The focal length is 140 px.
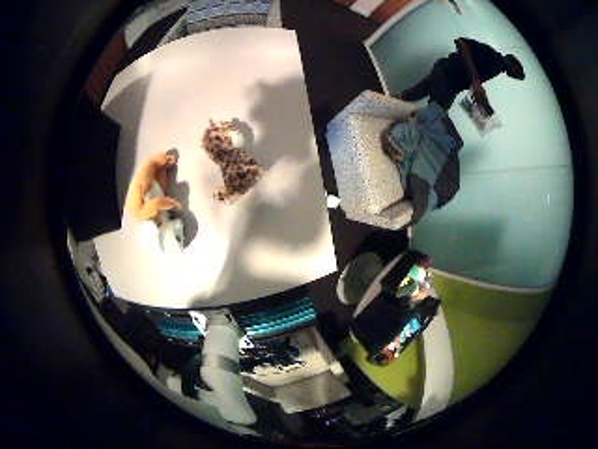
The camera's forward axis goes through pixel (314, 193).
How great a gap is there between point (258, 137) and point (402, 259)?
44.42 inches

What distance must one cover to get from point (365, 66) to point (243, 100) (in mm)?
2256

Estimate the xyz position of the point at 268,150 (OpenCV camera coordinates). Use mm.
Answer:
(-105, -88, 288)

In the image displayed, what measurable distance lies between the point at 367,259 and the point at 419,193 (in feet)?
3.011

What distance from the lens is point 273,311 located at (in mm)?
315

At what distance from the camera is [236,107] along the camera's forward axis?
0.844 feet

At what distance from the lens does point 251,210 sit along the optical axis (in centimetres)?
27.1

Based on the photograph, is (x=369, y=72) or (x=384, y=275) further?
(x=369, y=72)

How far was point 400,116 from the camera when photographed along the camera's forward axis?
92.0cm

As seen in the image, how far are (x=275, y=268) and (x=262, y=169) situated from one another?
0.716 ft

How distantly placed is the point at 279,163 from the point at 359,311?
3.388 feet

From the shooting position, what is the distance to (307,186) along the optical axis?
0.321m

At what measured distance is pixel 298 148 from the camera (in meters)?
0.315

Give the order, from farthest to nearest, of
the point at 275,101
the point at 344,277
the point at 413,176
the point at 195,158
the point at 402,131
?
the point at 344,277, the point at 413,176, the point at 402,131, the point at 275,101, the point at 195,158

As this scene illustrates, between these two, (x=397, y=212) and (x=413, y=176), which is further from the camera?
(x=413, y=176)

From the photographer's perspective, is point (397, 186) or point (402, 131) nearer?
point (402, 131)

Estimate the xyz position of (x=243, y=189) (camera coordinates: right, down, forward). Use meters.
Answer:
(-0.121, -0.003, 0.218)

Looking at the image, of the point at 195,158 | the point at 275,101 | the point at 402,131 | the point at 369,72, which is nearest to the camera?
the point at 195,158

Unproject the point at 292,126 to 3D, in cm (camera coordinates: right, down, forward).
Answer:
(-5.8, -15.3, 31.0)

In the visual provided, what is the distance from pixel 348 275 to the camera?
1.262m

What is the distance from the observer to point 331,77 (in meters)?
1.311

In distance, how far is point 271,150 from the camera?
290mm

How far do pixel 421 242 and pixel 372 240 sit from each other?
0.803 m
